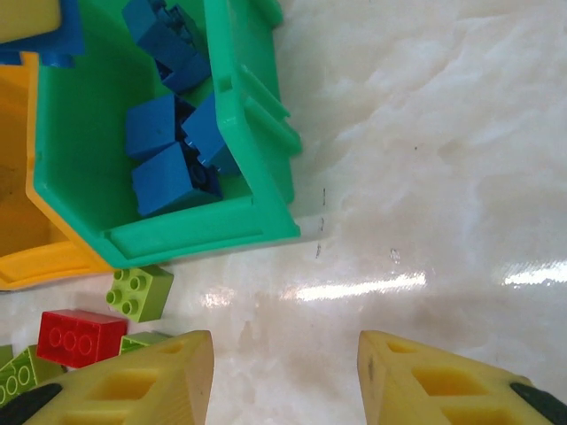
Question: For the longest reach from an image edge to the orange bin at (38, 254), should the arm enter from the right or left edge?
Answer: Right.

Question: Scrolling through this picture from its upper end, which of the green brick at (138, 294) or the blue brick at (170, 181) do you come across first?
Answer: The blue brick.

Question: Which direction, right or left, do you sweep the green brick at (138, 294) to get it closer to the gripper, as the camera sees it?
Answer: Right.

